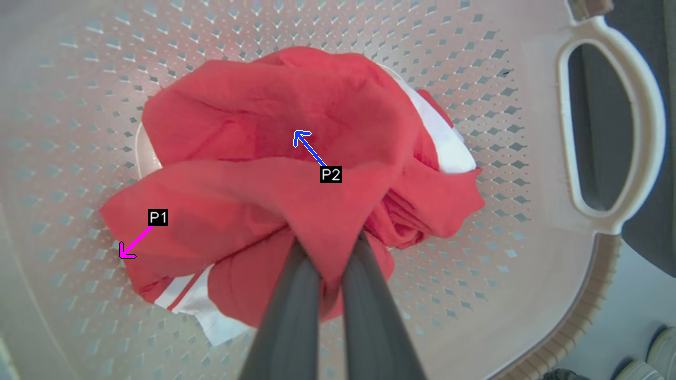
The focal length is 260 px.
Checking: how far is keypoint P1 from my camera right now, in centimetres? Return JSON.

{"answer_cm": 14.7}

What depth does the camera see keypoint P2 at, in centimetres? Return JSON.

{"answer_cm": 14.6}

